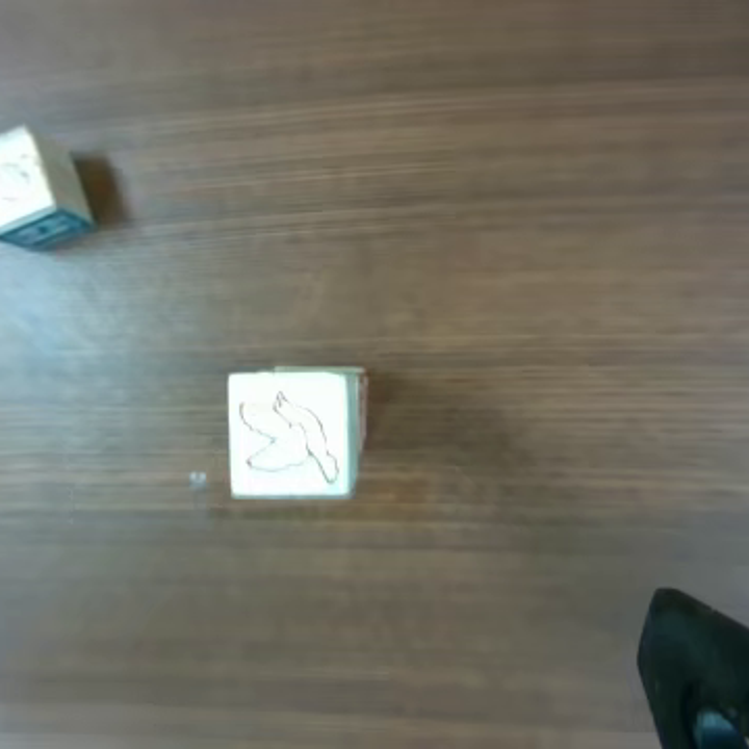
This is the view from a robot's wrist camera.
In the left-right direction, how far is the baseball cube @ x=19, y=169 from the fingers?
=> 107 millimeters to the left.
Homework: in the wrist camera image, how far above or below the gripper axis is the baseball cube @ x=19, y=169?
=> 38 millimeters up.
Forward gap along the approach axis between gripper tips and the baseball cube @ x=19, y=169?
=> About 177 millimeters.
